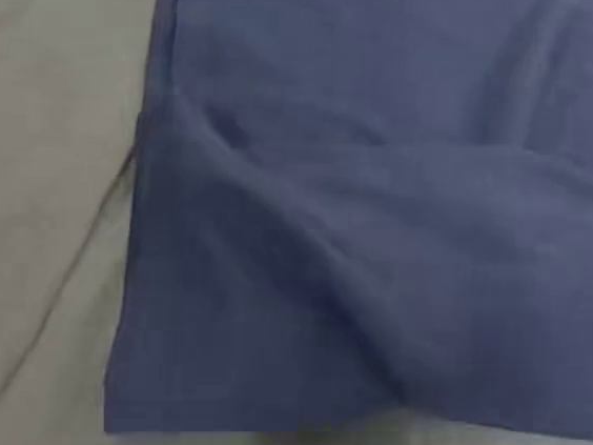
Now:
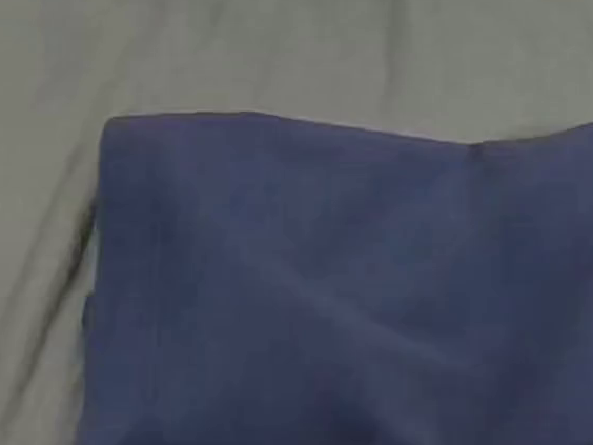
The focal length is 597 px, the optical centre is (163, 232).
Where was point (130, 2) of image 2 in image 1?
[144, 46]
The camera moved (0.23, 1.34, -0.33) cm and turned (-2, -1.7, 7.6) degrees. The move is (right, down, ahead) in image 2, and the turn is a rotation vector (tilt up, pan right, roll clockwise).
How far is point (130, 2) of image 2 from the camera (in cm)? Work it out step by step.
Same point in image 1: (144, 46)
Lens distortion: too large to triangulate
Depth ≈ 24.4 cm
